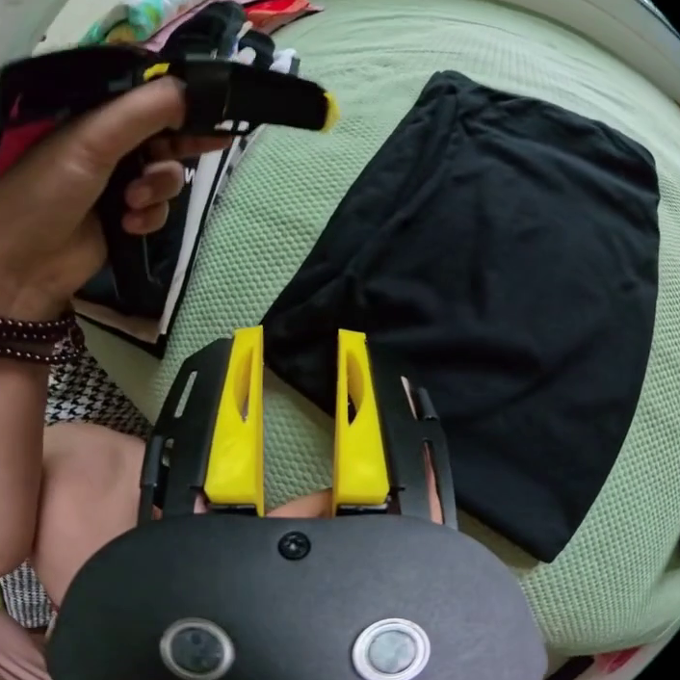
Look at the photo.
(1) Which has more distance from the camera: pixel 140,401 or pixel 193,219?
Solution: Pixel 140,401
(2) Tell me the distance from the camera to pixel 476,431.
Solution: 15.9 cm
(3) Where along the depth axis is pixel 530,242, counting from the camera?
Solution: 17.2 cm
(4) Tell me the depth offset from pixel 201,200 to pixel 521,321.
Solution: -4.6 cm
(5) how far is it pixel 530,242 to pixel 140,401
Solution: 41.5 cm
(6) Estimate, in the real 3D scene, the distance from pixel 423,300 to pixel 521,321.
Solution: 7.0 cm
